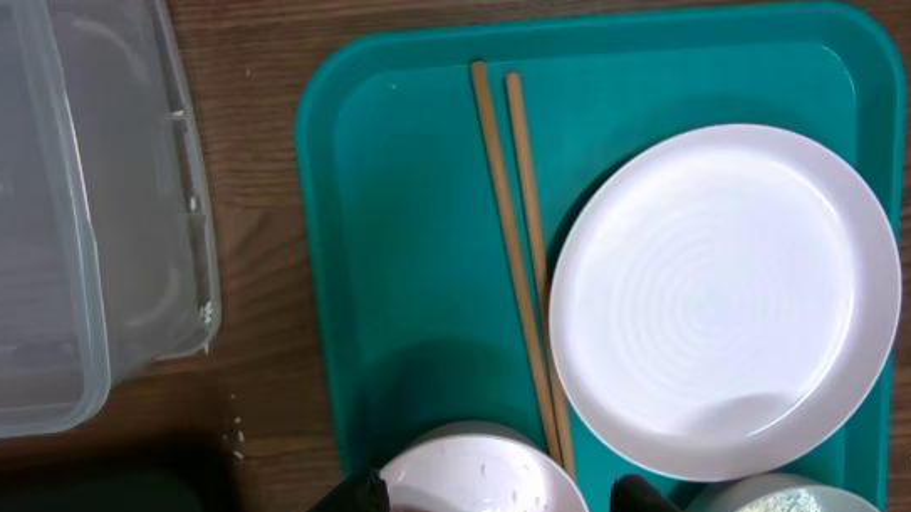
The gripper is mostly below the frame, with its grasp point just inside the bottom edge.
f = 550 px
The Euclidean distance from the gripper fingertips to the teal tray located at column 636, row 78 is 243 mm.
To center on the bowl located at column 472, row 477, the arm must translate left.
The white plate located at column 728, row 279 lies ahead of the gripper tips, along the gripper axis, by 199 mm.
To line the gripper up with the white plate located at column 728, row 279, it needs to move 122 mm right.
